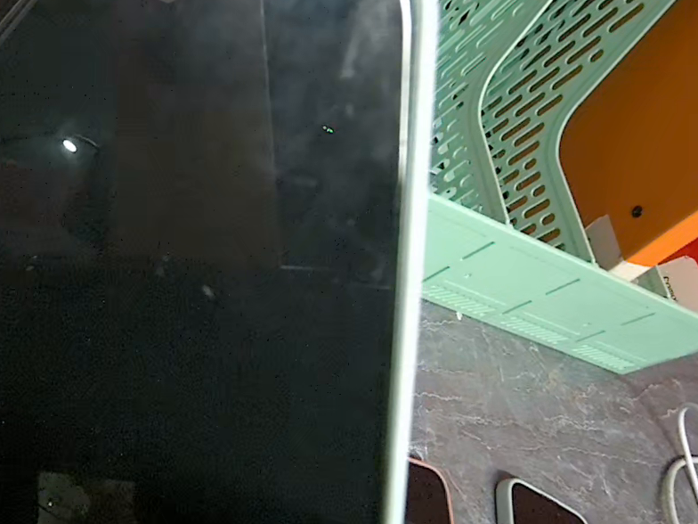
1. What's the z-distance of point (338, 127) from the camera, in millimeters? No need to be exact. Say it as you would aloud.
seventy-seven millimetres
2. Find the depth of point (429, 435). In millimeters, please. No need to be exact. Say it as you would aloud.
four hundred forty-two millimetres
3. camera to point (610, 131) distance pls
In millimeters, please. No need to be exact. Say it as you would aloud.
five hundred thirteen millimetres
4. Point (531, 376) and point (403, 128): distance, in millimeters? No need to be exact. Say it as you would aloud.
four hundred ninety-three millimetres
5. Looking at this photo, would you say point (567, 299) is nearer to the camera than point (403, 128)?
nope
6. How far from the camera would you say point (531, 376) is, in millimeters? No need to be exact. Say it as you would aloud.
five hundred forty-eight millimetres
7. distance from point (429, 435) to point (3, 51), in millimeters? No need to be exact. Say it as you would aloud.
four hundred nine millimetres
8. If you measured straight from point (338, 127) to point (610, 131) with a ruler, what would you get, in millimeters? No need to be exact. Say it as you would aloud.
four hundred seventy-six millimetres
